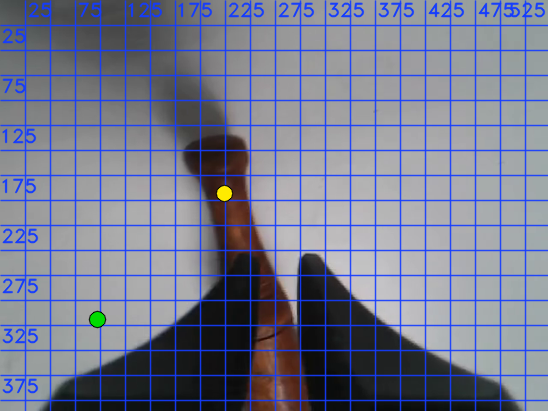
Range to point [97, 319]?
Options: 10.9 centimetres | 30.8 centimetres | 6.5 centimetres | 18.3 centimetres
18.3 centimetres
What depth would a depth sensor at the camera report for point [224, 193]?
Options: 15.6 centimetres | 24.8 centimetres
15.6 centimetres
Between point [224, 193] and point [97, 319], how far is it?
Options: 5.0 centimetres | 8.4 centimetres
8.4 centimetres
